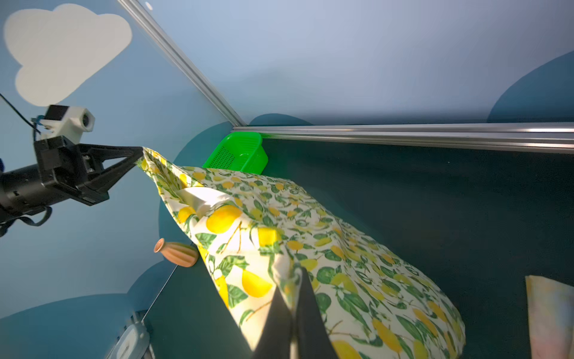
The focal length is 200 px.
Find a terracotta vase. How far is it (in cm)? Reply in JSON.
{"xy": [180, 253], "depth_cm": 61.8}
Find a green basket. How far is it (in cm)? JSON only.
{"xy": [240, 153], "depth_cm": 85.4}
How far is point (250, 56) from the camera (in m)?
0.522
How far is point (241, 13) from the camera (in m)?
0.438
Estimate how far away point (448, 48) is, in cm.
29.1
